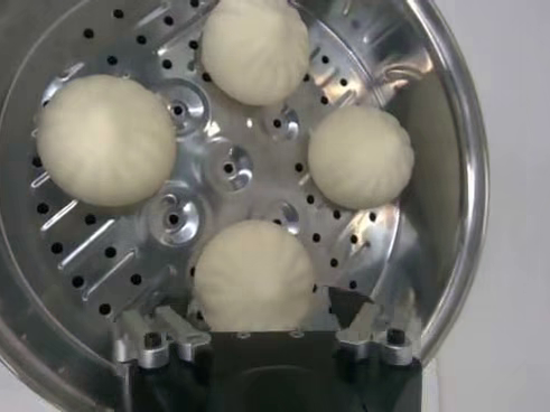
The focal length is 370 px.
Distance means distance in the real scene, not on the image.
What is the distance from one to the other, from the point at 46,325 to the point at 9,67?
0.476 feet

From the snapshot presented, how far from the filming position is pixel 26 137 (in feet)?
0.678

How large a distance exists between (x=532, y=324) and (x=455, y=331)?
0.271ft

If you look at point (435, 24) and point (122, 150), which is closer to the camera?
point (122, 150)

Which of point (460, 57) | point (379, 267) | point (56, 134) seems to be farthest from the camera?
point (379, 267)

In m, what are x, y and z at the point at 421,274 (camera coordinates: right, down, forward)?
(0.093, 0.044, 0.242)

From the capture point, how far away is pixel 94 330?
205 millimetres

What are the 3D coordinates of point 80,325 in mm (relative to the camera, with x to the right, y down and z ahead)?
(-112, 69, 201)

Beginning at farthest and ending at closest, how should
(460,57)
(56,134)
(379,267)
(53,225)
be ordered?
(379,267)
(460,57)
(53,225)
(56,134)

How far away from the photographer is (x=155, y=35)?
9.76 inches

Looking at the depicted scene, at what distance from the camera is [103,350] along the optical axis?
0.201 metres

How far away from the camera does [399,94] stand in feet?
0.920

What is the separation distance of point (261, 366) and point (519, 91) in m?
0.422

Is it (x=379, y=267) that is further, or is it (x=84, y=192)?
(x=379, y=267)

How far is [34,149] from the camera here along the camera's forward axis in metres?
0.209

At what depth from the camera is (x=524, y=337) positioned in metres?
0.388

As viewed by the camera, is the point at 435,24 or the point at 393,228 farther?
the point at 393,228

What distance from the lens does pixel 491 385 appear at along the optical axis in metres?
0.406

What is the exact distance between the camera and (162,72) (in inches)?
9.70

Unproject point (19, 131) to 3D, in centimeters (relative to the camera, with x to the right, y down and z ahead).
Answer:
(-15.0, -4.4, 20.5)

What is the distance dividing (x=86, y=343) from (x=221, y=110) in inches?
6.74

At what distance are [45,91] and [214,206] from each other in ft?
0.413

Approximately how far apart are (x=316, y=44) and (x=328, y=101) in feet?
0.147
